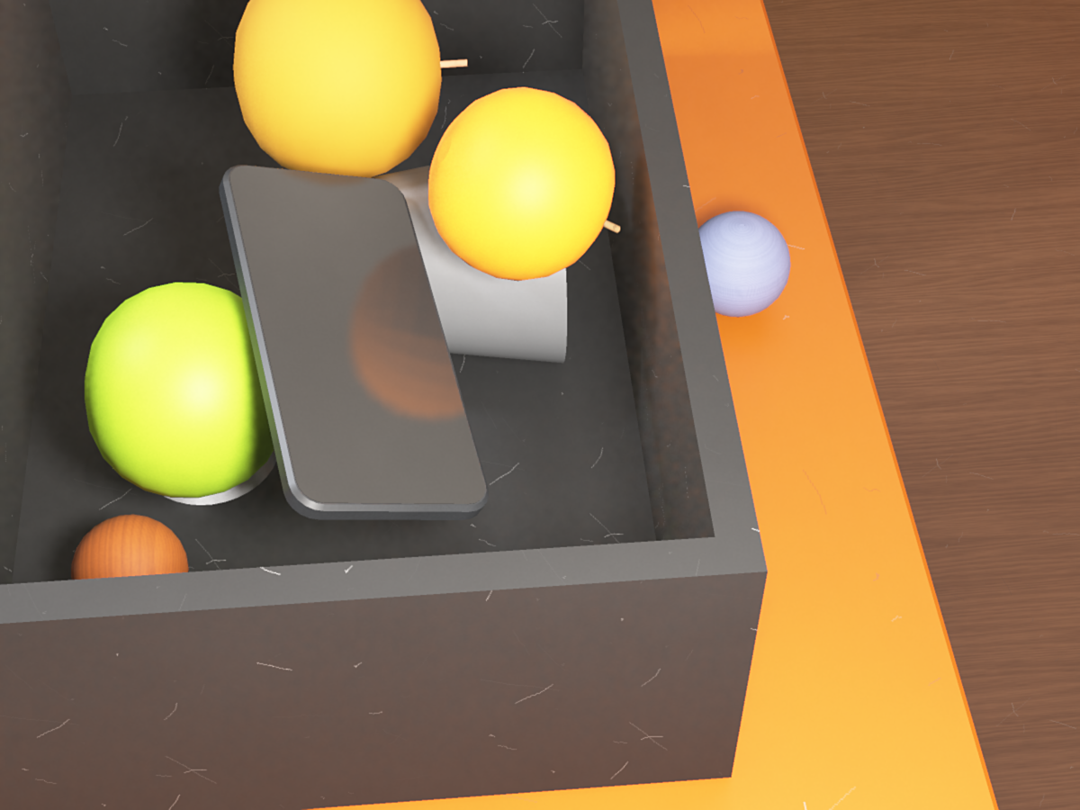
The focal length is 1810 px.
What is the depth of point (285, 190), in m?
0.639
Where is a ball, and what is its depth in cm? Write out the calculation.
Location: (743, 262)
Edges: (737, 210), (758, 312)
Apparent span = √((758 - 737)² + (312 - 210)²) = 104 px
Real span ≈ 4.1 cm
Distance from the camera = focal length · real span / apparent span = 1810 · 4.1 / 104 = 71.4 cm
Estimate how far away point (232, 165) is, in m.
0.796
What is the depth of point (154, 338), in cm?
60.4
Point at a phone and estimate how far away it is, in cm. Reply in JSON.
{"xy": [349, 348], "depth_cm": 60.7}
